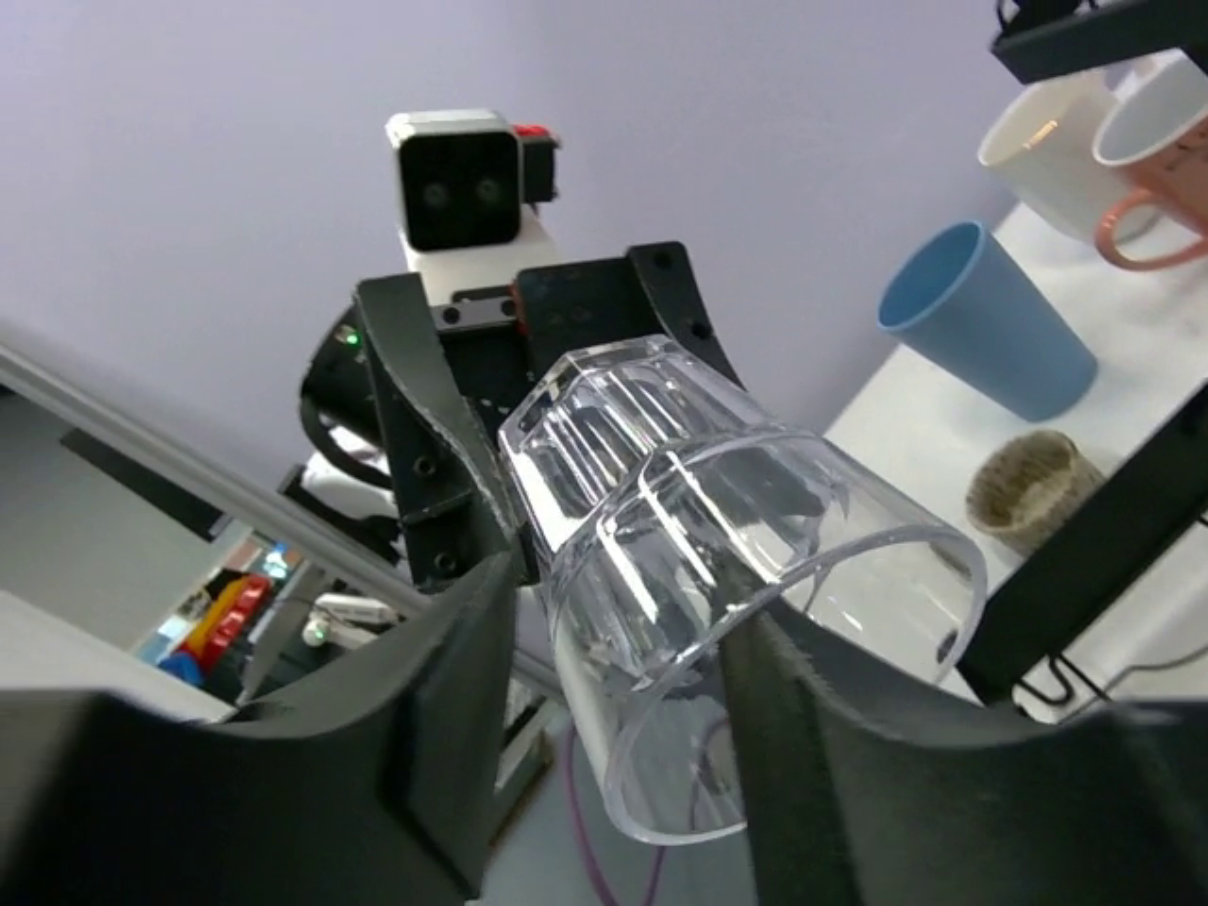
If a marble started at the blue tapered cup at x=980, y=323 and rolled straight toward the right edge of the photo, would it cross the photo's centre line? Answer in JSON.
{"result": "no"}

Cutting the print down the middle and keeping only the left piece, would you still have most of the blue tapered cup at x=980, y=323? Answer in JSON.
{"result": "no"}

